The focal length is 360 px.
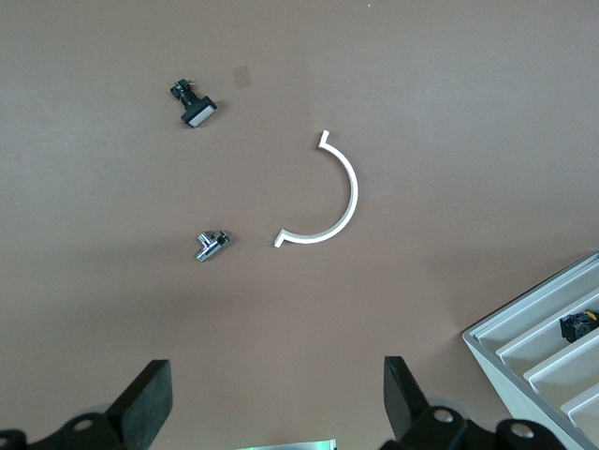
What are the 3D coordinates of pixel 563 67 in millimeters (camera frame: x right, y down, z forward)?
(405, -249, 557)

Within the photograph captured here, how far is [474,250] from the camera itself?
1.988 ft

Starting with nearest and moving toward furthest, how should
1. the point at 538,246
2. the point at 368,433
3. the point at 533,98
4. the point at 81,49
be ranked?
the point at 81,49 < the point at 533,98 < the point at 538,246 < the point at 368,433

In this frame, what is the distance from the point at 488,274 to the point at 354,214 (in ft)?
0.838

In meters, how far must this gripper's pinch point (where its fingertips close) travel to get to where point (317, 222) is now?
0.430

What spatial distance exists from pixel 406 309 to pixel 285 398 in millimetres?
265

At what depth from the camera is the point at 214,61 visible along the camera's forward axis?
53.5cm

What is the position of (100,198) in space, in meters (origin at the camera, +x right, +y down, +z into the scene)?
(-0.316, -0.048, 0.565)

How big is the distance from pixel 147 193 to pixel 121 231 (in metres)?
0.075

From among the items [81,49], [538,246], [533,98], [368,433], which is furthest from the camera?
[368,433]

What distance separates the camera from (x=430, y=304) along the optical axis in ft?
2.036

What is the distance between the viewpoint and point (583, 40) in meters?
0.552

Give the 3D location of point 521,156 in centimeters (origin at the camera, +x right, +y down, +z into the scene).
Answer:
(35.4, -11.8, 58.0)

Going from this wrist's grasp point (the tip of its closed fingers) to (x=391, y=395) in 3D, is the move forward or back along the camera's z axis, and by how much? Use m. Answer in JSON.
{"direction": "back", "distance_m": 0.029}

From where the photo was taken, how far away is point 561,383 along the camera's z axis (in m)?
0.472

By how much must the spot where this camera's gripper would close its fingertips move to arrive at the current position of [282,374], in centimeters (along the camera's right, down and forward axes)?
(-2.5, 19.2, 46.9)

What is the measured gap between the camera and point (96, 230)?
0.574 meters

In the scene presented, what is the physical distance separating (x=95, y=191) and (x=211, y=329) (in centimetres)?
28.8

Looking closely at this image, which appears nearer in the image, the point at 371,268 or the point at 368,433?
the point at 371,268

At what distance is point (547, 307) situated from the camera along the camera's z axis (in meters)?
0.603

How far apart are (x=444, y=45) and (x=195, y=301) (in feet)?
1.844

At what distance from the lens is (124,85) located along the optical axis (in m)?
0.536

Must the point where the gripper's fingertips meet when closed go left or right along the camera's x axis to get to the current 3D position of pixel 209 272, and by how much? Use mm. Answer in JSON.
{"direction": "left", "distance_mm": 142}

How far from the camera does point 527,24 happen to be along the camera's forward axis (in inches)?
21.42

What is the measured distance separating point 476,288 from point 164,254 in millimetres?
527

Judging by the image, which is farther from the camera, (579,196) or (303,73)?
(579,196)
